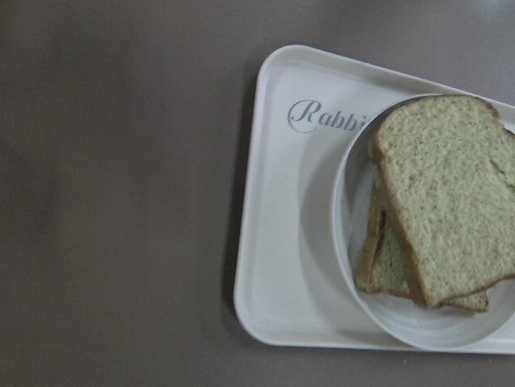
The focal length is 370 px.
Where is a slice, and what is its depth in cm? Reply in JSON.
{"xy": [444, 148], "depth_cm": 27.8}
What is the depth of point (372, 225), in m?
0.284
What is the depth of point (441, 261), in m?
0.264
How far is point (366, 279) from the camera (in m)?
0.277
